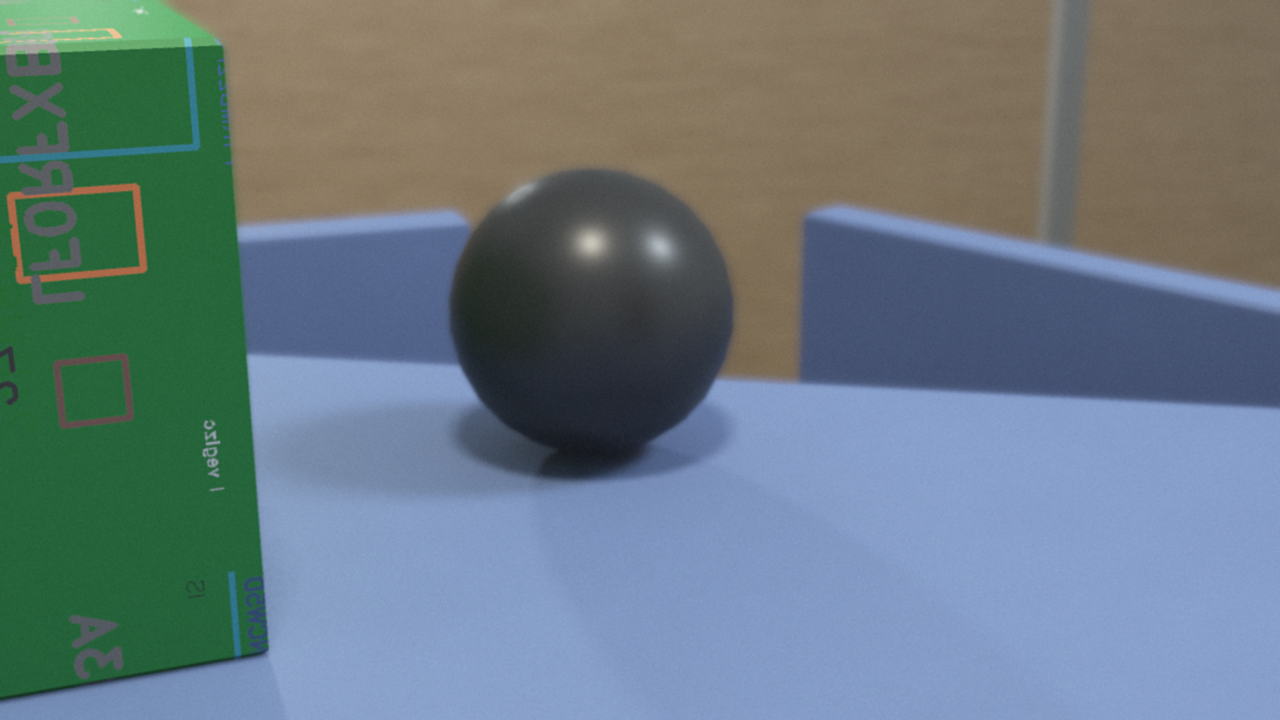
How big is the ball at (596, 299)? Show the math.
Physical size ≈ 4.1 cm
Edge pixels: (522, 434), (659, 185)
Apparent size = √((659 - 522)² + (434 - 185)²) = 284 px
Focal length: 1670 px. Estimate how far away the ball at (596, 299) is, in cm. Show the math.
Depth = focal length · physical size / apparent size = 1670 · 4.1 / 284 = 24.1 cm
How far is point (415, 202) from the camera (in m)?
4.209
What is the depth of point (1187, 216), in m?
4.524
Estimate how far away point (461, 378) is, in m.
0.289
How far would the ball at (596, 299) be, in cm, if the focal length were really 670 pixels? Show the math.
Depth = focal length · physical size / apparent size = 670 · 4.1 / 284 = 9.7 cm
